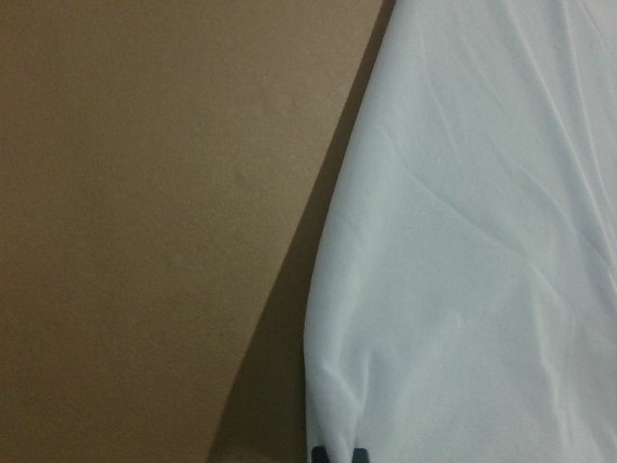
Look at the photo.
<question>camera to pixel (60, 129) distance pls
A) 28.4 cm B) 12.9 cm</question>
<answer>B)</answer>
<question>Say which is nearer to the lens: pixel (477, 165) or pixel (137, 40).
A) pixel (137, 40) B) pixel (477, 165)</question>
<answer>A)</answer>
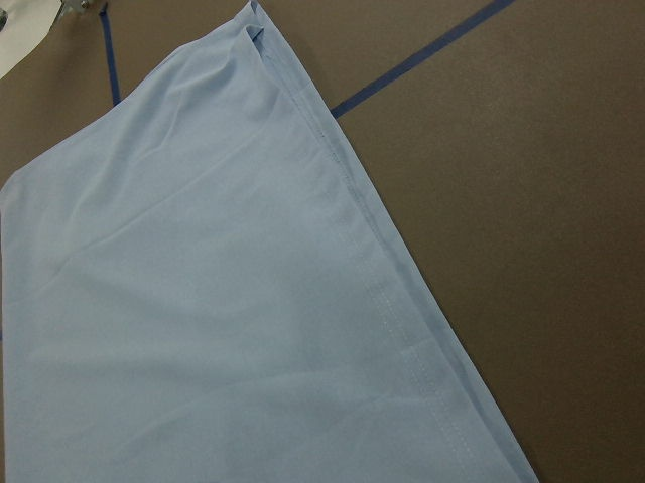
<question>camera to pixel (261, 178) distance pls
A) 20.7 cm B) 35.3 cm</question>
<answer>B)</answer>
<question>Say which is nearer to the lens: pixel (182, 78) or pixel (256, 129).
A) pixel (182, 78) B) pixel (256, 129)</question>
<answer>B)</answer>
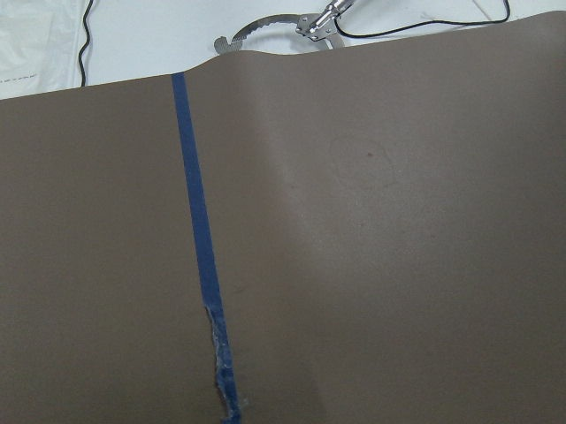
<question>camera to pixel (110, 93) distance pls
A) 132.2 cm B) 65.0 cm C) 269.1 cm D) 31.9 cm</question>
<answer>D)</answer>
<question>Say which is nearer to the lens: pixel (427, 194) or pixel (3, 354).
A) pixel (3, 354) B) pixel (427, 194)</question>
<answer>A)</answer>
